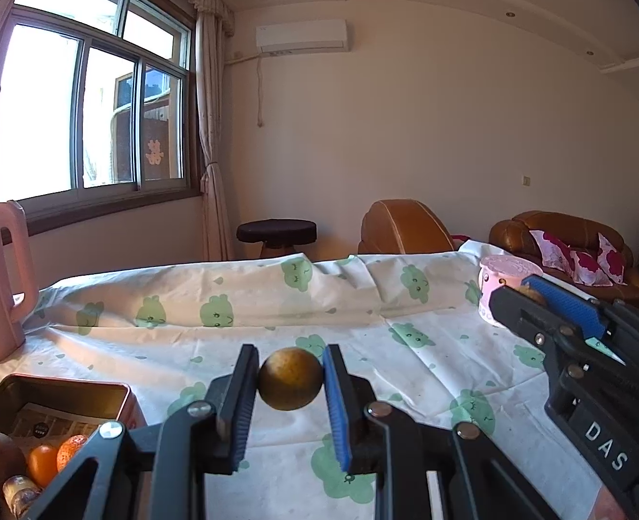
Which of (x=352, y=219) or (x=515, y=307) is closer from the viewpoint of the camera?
(x=515, y=307)

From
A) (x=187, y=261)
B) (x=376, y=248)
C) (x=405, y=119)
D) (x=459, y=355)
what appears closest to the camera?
(x=459, y=355)

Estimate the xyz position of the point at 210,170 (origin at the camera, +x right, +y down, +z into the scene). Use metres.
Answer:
(-0.844, -0.724, 2.154)

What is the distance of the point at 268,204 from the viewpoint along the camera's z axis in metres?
2.519

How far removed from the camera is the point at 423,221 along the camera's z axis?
1362 millimetres

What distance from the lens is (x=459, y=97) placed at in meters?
2.118

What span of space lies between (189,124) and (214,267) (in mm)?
2123

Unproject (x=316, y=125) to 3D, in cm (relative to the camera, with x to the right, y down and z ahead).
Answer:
(-0.4, -114.0, 231.9)

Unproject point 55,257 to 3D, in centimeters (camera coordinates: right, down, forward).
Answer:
(-111.4, -3.5, 88.3)

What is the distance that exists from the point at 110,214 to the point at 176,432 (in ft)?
5.248

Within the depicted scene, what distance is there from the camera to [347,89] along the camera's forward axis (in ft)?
7.252

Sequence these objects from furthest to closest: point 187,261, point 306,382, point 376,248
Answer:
point 187,261 → point 376,248 → point 306,382

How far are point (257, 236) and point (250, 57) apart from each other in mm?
1695

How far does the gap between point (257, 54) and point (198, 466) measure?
2892mm

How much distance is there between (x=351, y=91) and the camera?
2.216 m

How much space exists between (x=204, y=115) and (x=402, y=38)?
185.5cm

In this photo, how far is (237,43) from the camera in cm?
214.0

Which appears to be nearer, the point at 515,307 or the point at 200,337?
the point at 515,307

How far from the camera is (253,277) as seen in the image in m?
0.395

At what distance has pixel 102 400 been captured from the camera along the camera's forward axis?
166 mm

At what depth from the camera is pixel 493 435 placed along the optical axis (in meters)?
0.177

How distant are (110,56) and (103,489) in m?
2.030
